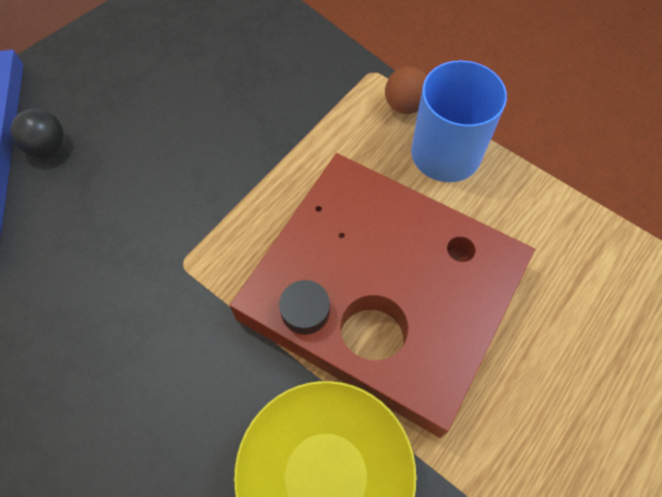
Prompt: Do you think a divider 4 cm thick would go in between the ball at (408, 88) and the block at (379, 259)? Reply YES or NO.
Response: YES

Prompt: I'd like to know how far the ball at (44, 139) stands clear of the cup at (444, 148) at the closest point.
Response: 30 cm

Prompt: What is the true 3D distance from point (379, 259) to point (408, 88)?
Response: 16 cm

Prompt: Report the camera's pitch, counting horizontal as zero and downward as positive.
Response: 64°

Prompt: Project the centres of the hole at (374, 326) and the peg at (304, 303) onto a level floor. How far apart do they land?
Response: 5 cm

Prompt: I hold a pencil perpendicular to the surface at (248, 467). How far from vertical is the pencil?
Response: 55°

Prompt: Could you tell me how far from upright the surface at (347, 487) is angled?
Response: 90°

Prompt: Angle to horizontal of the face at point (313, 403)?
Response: 50°

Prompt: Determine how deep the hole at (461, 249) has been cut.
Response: 2 cm

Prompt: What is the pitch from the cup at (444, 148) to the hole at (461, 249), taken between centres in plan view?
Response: 11 cm

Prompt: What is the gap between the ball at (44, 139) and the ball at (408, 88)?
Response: 28 cm

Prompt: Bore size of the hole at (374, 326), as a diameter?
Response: 5 cm

